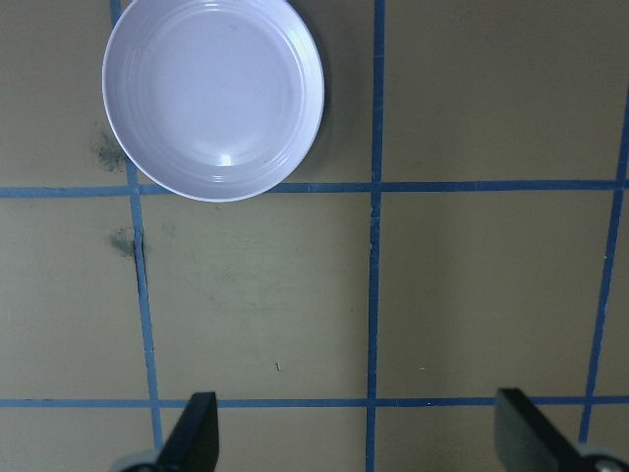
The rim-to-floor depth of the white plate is 2 centimeters.
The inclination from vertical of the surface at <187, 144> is 84 degrees.
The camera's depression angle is 77 degrees.
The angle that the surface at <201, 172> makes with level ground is 27 degrees.
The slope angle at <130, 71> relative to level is 32 degrees.
